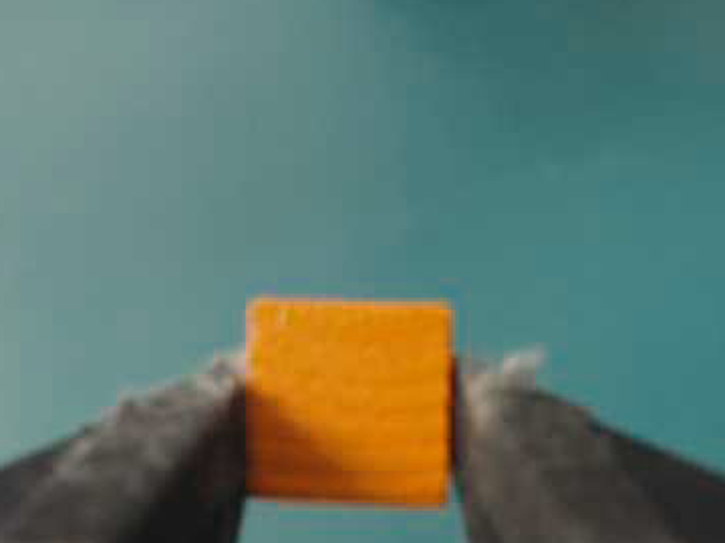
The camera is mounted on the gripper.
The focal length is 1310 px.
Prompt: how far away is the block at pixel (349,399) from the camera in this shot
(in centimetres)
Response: The block at pixel (349,399) lies at roughly 14.2 centimetres from the camera.

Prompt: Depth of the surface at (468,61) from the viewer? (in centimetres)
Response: From the viewpoint of this photo, the surface at (468,61) is 37.2 centimetres away.

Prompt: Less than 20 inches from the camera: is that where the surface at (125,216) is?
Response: yes

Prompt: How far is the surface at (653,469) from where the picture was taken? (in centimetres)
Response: The distance from the camera to the surface at (653,469) is 10.8 centimetres.

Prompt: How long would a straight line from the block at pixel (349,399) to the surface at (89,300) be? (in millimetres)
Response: distance from the block at pixel (349,399) to the surface at (89,300) is roughly 220 millimetres

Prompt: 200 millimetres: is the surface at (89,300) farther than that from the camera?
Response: yes

